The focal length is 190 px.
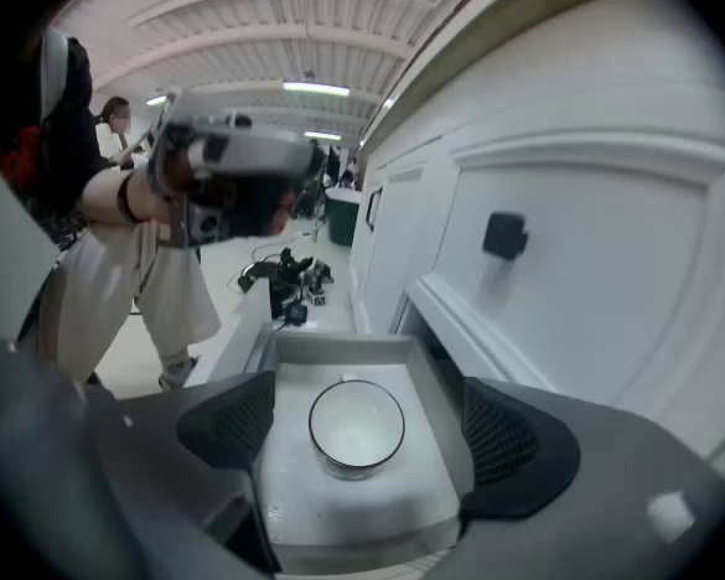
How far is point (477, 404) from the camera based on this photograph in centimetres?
6.1

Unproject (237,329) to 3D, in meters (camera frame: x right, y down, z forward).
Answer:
(-0.110, 0.034, 0.147)

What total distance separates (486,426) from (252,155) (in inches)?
7.33

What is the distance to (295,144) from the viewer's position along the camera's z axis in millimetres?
96

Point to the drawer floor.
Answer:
[341,516]

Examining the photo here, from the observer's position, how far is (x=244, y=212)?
0.406 feet

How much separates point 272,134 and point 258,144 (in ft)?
0.035

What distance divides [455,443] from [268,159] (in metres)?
0.311

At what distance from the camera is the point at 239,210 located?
0.398 feet

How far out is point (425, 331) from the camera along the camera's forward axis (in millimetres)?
304

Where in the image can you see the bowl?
[356, 424]

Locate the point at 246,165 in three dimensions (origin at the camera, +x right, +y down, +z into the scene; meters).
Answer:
(-0.075, -0.079, 0.096)

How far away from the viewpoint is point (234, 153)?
0.305 ft

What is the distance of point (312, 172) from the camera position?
0.113 metres

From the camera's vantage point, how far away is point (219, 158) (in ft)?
0.304
